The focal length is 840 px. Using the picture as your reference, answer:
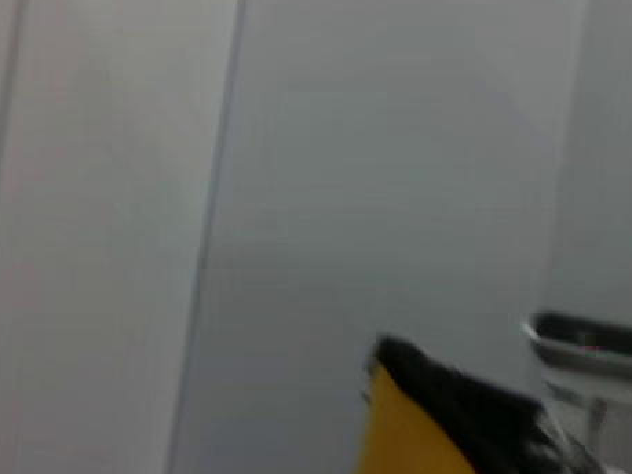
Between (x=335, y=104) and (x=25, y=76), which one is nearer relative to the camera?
(x=25, y=76)

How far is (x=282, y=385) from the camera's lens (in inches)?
36.86

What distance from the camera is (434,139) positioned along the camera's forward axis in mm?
914

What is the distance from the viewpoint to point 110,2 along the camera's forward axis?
0.763 m

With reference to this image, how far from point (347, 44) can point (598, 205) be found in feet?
1.049

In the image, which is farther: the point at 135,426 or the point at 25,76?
the point at 135,426

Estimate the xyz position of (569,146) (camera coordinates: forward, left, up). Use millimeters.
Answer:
(888, -263, 94)

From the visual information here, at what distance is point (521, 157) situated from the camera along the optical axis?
2.938 feet

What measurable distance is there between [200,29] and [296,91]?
126 millimetres

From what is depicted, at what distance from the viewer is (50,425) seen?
75.5 centimetres

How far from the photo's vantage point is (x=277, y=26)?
965 mm

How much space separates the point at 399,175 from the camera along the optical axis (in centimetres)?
92.0

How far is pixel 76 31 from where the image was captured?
71.9 centimetres

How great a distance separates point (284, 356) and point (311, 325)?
0.047 meters

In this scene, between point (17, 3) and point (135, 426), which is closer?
point (17, 3)

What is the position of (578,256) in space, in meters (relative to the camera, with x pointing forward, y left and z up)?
(0.879, -0.271, -0.021)

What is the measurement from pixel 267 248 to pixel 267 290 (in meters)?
0.047

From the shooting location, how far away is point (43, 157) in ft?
2.287

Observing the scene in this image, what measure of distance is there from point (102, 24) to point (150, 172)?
0.165 meters

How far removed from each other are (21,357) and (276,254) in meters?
0.327

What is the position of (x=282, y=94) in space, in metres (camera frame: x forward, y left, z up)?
(0.956, 0.038, 0.162)
